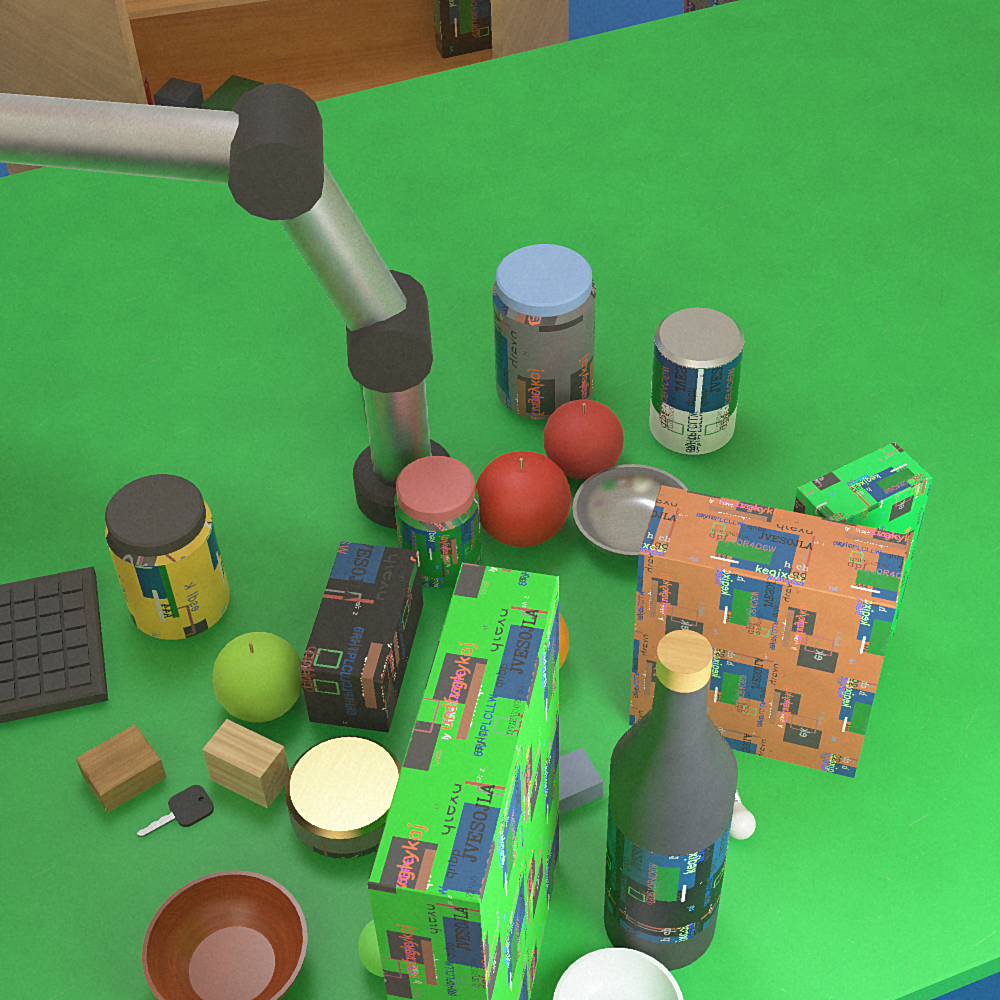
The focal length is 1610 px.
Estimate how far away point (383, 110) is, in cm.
175.1
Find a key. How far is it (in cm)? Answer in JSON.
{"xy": [184, 809], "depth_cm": 116.0}
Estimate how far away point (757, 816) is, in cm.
114.8
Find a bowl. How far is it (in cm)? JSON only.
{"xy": [225, 940], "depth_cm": 109.0}
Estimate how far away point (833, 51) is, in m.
1.805
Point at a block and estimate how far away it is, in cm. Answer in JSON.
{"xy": [121, 768], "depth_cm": 115.9}
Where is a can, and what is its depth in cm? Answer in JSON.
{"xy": [695, 380], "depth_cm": 131.9}
